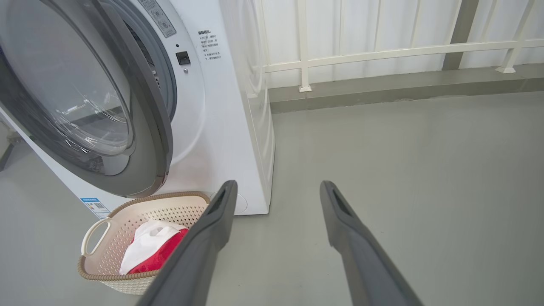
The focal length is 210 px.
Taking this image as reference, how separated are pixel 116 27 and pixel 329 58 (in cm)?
123.3

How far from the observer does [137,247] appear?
507mm

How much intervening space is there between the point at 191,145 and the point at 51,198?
96.3cm

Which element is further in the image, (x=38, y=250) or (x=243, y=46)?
(x=38, y=250)

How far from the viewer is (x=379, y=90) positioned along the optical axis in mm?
1200

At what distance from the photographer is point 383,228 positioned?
59.5 centimetres

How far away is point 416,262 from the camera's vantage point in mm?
508

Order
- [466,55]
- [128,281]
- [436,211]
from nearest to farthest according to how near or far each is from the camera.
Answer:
[128,281]
[436,211]
[466,55]

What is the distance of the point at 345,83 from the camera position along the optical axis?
4.522 feet

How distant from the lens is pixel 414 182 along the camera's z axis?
71.3cm

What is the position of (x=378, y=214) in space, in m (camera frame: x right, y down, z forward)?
(0.323, 0.133, 0.633)

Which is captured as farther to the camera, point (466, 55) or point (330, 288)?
point (466, 55)

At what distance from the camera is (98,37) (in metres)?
0.257

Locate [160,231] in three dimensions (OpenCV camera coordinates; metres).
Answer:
(-0.293, 0.159, 0.544)

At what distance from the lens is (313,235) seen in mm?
609

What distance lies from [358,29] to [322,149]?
83.8 cm

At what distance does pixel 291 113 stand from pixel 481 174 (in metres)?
0.936

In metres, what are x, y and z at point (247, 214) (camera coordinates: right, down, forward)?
(-0.077, 0.141, 0.668)

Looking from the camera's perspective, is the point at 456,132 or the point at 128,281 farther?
the point at 456,132

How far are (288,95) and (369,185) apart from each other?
83.5cm

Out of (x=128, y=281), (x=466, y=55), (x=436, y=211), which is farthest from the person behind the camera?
(x=466, y=55)

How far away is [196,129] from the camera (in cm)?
49.2

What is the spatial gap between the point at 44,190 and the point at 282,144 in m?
1.219
